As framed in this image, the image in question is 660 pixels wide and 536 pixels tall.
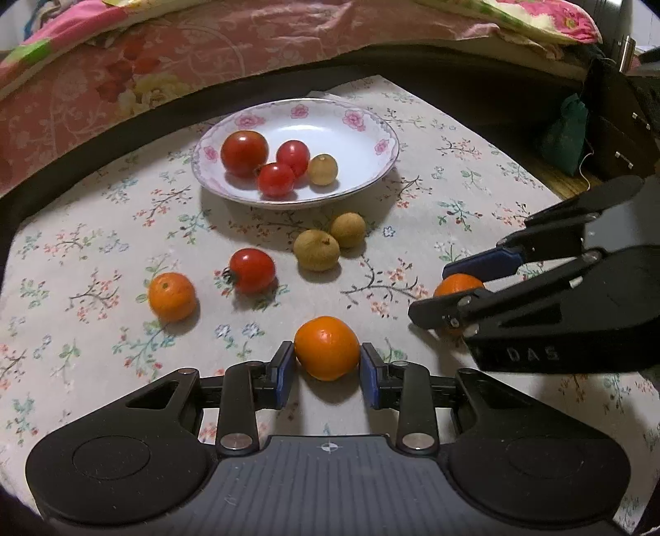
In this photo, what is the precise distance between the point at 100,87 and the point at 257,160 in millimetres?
223

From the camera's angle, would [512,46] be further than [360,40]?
Yes

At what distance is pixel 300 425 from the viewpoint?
0.146 meters

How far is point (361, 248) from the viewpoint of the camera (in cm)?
21.7

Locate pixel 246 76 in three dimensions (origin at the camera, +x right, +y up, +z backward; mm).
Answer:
(-98, 240, -298)

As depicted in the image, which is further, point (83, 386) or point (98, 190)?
point (98, 190)

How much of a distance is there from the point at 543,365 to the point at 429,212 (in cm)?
17.0

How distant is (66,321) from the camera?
0.169 m

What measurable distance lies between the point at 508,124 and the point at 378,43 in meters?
0.536

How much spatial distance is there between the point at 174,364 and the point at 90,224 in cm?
18.7

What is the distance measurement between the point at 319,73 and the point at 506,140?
656 millimetres

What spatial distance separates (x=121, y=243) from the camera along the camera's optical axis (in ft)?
0.709

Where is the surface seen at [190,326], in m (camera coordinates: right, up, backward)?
(-0.086, -0.030, -0.177)

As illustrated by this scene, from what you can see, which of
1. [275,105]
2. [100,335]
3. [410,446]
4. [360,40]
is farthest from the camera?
[360,40]

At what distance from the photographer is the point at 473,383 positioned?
0.086 metres

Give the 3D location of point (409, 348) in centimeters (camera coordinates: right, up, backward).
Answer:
(4.7, -4.0, -17.3)

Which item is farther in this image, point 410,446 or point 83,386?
point 83,386

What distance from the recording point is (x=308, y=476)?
0.051m

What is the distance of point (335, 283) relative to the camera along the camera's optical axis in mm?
199

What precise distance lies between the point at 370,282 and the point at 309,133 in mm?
184

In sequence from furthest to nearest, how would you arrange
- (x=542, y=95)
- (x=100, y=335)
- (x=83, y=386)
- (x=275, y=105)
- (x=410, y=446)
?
1. (x=542, y=95)
2. (x=275, y=105)
3. (x=100, y=335)
4. (x=83, y=386)
5. (x=410, y=446)

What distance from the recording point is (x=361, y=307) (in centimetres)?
18.9

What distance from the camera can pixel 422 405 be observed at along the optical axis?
7.6cm
